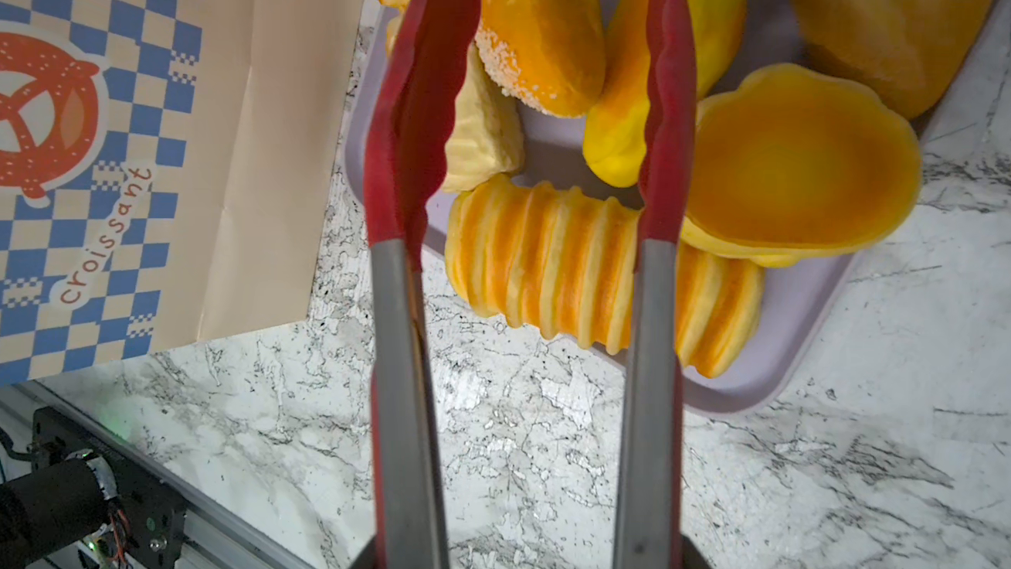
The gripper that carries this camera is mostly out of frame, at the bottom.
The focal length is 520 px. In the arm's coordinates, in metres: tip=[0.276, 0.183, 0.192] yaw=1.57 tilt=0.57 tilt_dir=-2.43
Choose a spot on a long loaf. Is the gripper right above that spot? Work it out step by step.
Long loaf: at (541, 249)
Spot straight below the gripper: (664, 357)
Error right in the image ≈ -0.047 m
Error up in the image ≈ 0.052 m
Image right, in the arm's axes = (cos(yaw), sin(yaw)) = (cos(1.57), sin(1.57)) = (0.001, 1.000)
Image up, in the arm's axes = (-sin(yaw), cos(yaw)) = (-1.000, 0.001)
Move = error right × image right + error up × image up = -0.047 × (0.001, 1.000) + 0.052 × (-1.000, 0.001) = (-0.052, -0.047) m
Target = tip + move = (0.276, 0.183) + (-0.052, -0.047) = (0.224, 0.136) m
Distance to move = √((-0.052)² + (-0.047)²) = 0.070 m
Lined up (within 0.02 m)? 0.070 ≥ 0.02, so no
